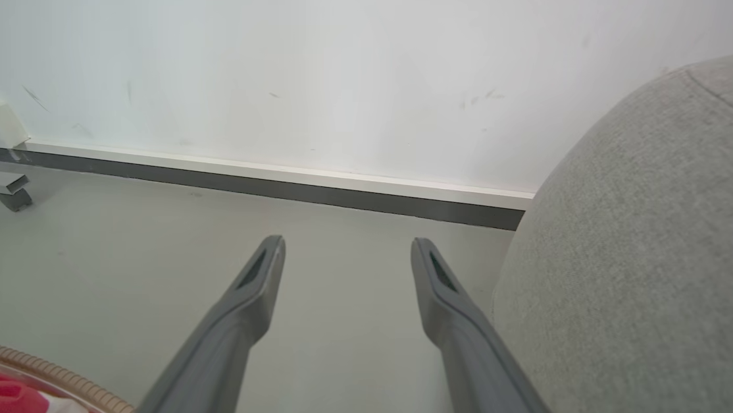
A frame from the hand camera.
The camera sees the wall at pixel (326, 62) at a depth of 445 millimetres.
Along the camera's viewing axis, the seat at pixel (642, 240) is 125 millimetres out.
Pixel (602, 94) lies at roughly 395 millimetres from the camera.
Measured from the camera, the farther of pixel (198, 211) and pixel (639, 14) is pixel (198, 211).
Of the two, pixel (346, 101) and pixel (7, 116), the one nearest the camera is pixel (346, 101).
distance from the seat at pixel (642, 240) to the wall at pixel (326, 62) is roughly 416 millimetres
